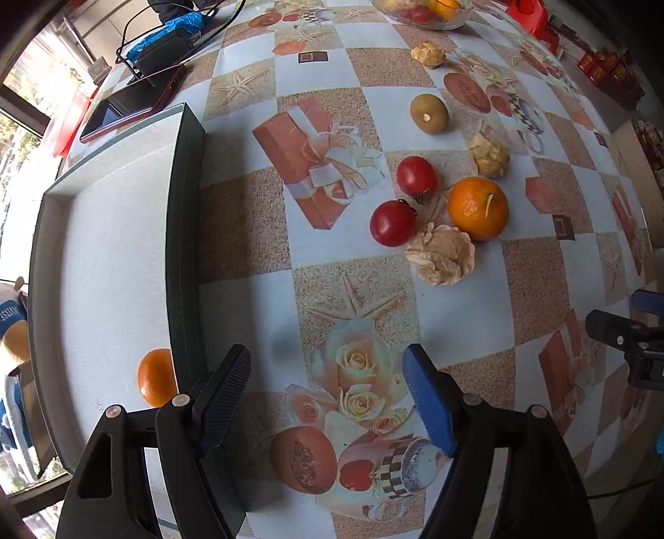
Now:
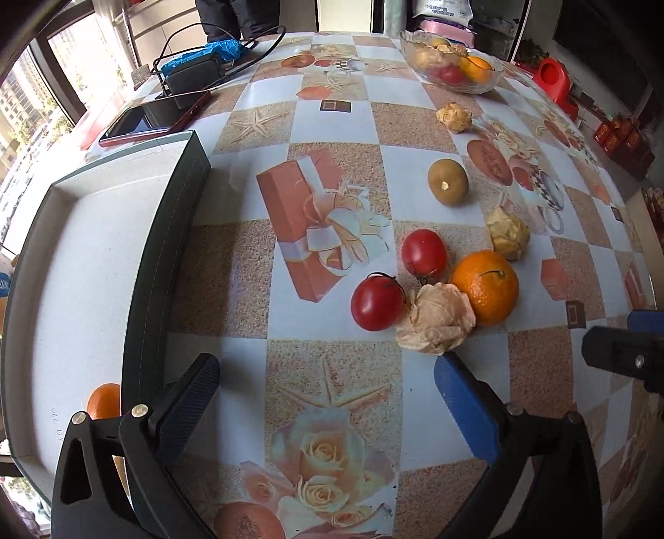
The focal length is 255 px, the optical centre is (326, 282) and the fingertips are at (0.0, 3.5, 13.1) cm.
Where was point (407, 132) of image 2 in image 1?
[385, 72]
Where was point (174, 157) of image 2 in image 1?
[170, 131]
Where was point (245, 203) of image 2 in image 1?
[247, 157]
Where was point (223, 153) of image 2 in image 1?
[214, 117]
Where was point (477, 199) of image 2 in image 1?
[458, 127]
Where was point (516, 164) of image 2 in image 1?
[494, 93]
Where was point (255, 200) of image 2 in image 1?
[256, 152]
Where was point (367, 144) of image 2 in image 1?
[350, 87]
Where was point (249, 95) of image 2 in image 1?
[224, 60]
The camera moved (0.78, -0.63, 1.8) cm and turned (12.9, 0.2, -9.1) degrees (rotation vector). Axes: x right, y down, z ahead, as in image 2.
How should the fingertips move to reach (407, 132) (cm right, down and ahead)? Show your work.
Same point in image 1: (385, 72)
Lens distortion: too large to triangulate
Depth ~ 16.3 cm
Right of the camera ~ 6.2 cm
Down from the camera ~ -11.5 cm
Offset = (right, down, depth) - fingertips = (6.2, -11.5, 16.3) - (0.0, 3.5, 13.1) = (6.2, -15.0, 3.2) cm
Is that point where the fingertips would close? no
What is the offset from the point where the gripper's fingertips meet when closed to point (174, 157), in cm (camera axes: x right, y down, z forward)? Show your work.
Same point in image 1: (170, 131)
Lens distortion: large, but it mostly cancels out here
With the camera's turn undone = (170, 131) rotated by (-12.9, -0.2, 9.1) degrees = (204, 180)
Shift in x = 204 - 174 = 30 px
Pixels from centre = 204 - 326 = -122 px
Depth = (focal length * move right - pixels from centre * move ahead) / shift = (255 * 0.78 - (-122) * 1.8) / 30 = (198.9 - (-219.6)) / 30 = 418.5 / 30 = 13.9 cm
Right of the camera ~ -10.5 cm
Down from the camera ~ -8.7 cm
Offset = (right, down, depth) - fingertips = (-10.5, -8.7, 13.9) - (0.0, 3.5, 13.1) = (-10.5, -12.2, 0.8) cm
Is that point where the fingertips would close? no
